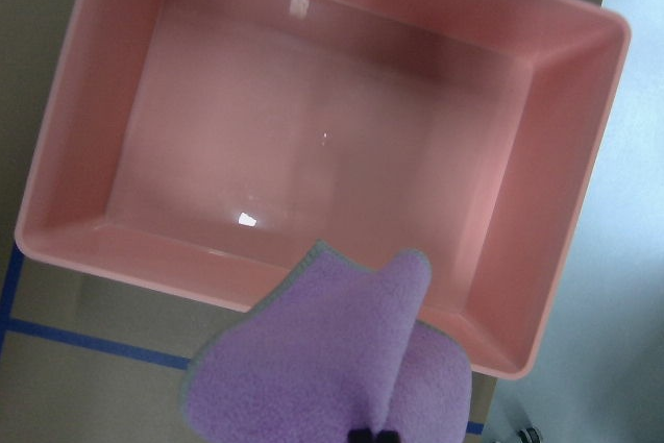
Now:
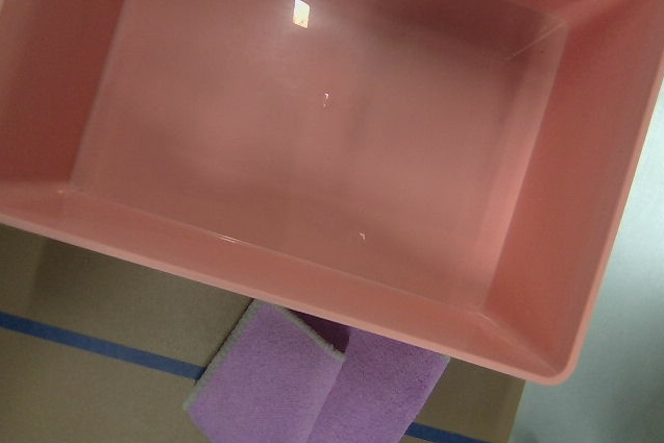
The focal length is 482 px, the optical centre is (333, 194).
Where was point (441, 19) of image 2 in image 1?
[423, 62]
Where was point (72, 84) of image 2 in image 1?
[106, 135]
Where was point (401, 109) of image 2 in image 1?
[390, 142]
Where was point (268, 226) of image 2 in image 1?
[277, 247]
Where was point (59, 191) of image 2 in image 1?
[97, 224]
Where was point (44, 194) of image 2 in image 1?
[86, 229]
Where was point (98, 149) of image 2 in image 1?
[128, 185]
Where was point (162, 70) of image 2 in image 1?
[180, 115]
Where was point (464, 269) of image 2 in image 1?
[446, 278]
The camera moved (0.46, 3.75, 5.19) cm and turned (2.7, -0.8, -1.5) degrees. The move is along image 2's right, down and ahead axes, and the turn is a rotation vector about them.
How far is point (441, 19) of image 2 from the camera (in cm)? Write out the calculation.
Same point in image 1: (423, 62)
Lens distortion: small
With the camera's turn undone = (423, 62) rotated by (-2.7, 0.8, 1.5) degrees = (432, 88)
Disparity in y = 88 - 19 = 69 px
Pixels from centre = 88 - 194 = -106 px
Depth = (focal length * move down - pixels from centre * move ahead) / disparity = (482 * 3.75 - (-106) * 5.19) / 69 = (1807.5 - (-550.14)) / 69 = 2357.64 / 69 = 34.2 cm
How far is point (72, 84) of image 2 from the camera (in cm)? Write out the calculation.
Same point in image 1: (106, 135)
Lens distortion: small
With the camera's turn undone = (106, 135) rotated by (-2.7, 0.8, 1.5) degrees = (117, 152)
Disparity in y = 152 - 84 = 68 px
Pixels from centre = 152 - 194 = -42 px
Depth = (focal length * move down - pixels from centre * move ahead) / disparity = (482 * 3.75 - (-42) * 5.19) / 68 = (1807.5 - (-217.98)) / 68 = 2025.48 / 68 = 29.8 cm
